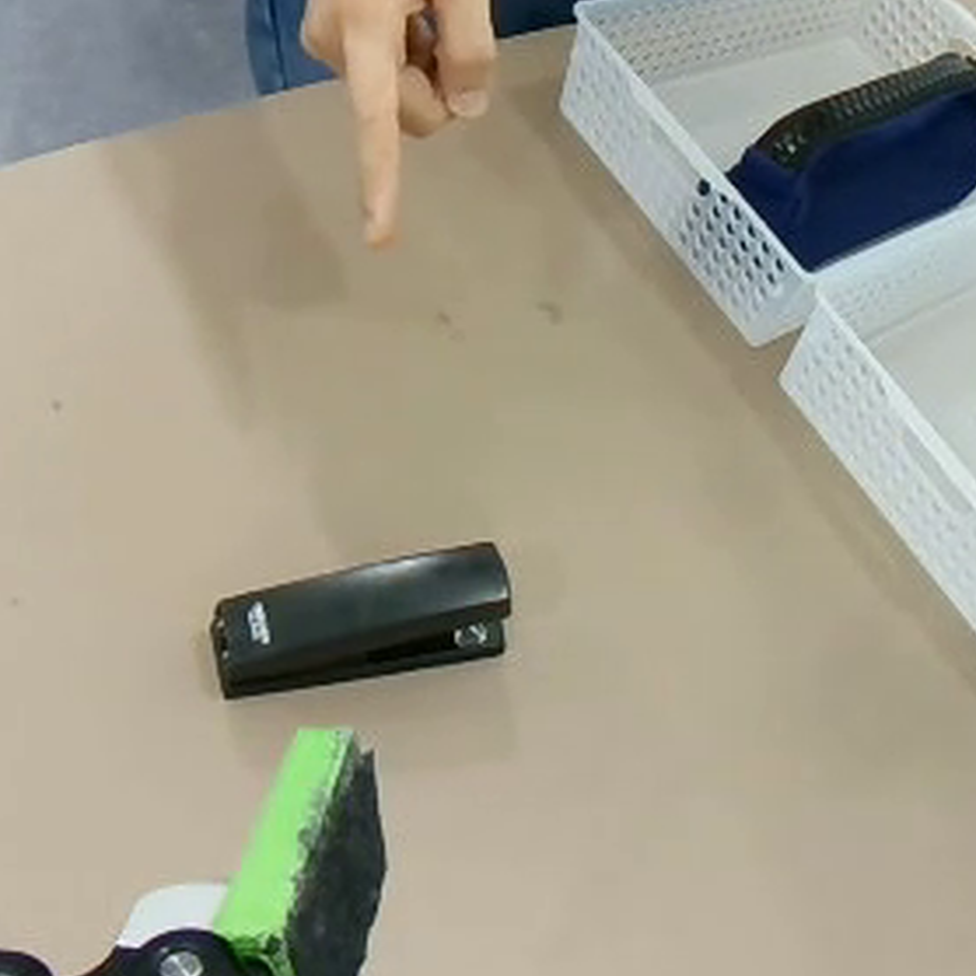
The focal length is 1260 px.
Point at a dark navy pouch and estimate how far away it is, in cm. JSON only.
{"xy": [893, 152], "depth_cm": 71.5}
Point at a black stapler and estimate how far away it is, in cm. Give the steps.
Position in the image: (418, 610)
Edges: (216, 646), (509, 596)
Apparent size = sqrt((509 - 216)^2 + (646 - 596)^2) = 297 px
Actual size: about 11.4 cm
Depth = focal length * actual size / apparent size = 1260 * 11.4 / 297 = 48.4 cm
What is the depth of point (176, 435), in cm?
52.5
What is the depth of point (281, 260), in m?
0.596
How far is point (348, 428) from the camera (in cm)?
55.9
